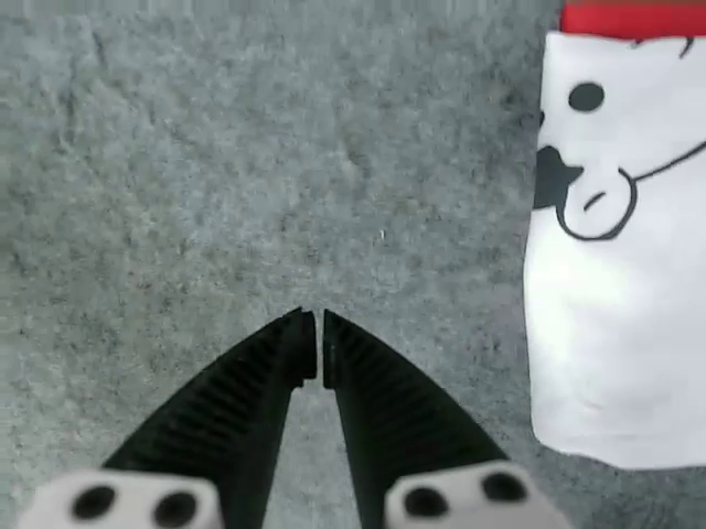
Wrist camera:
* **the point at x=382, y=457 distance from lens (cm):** 9
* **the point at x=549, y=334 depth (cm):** 18
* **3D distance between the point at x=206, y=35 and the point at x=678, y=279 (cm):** 19
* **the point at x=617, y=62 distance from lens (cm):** 16
